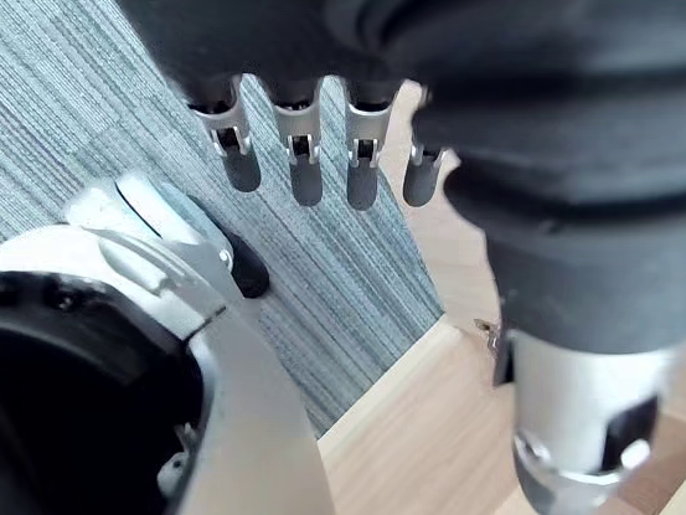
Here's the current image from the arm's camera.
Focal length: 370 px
> Quick one: the surface at 557,127 nearer the lens than the carpet located at 66,86?
yes
> How far does the camera sit from the surface at 323,376? Give it in inches.
25.2
> which is deeper the surface at 182,478 or the surface at 474,428
surface at 474,428
